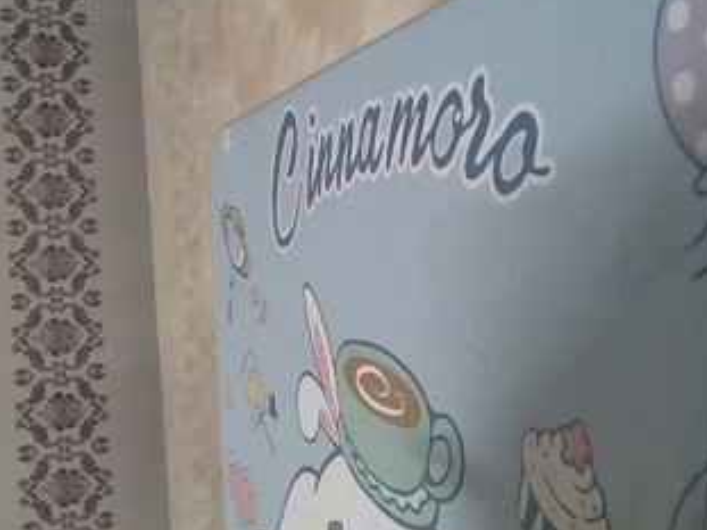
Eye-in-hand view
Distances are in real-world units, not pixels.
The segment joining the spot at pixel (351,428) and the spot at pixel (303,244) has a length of 3 centimetres.
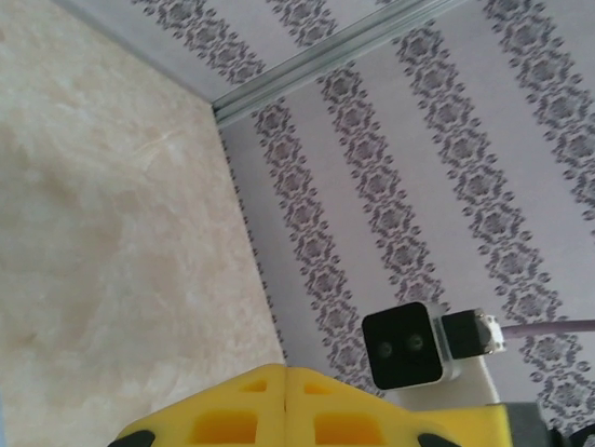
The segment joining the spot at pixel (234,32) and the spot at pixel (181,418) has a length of 65 centimetres.
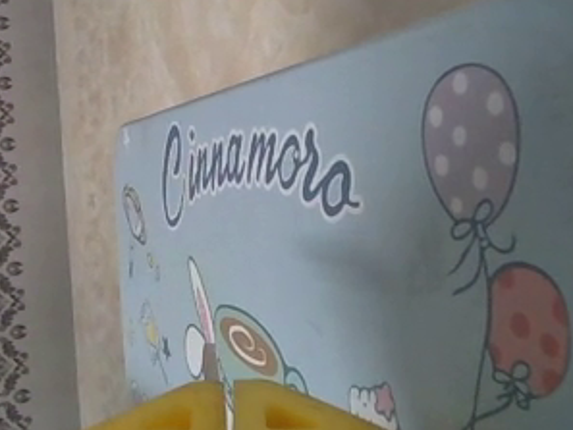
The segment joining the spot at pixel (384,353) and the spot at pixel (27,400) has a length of 68 centimetres.
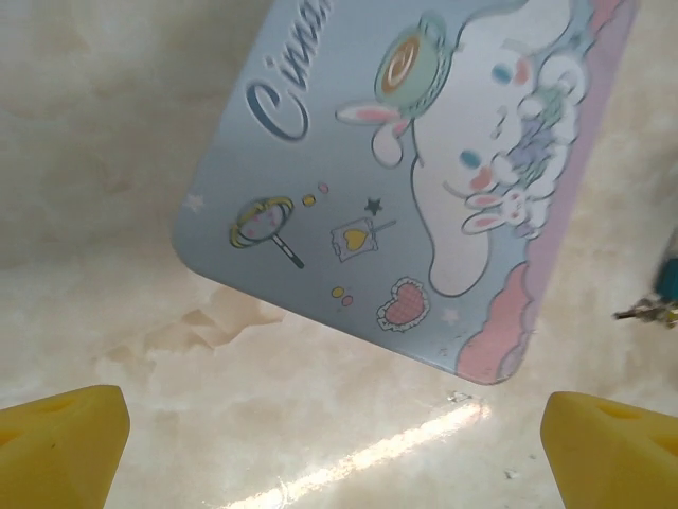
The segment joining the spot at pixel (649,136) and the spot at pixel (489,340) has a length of 21 centimetres.
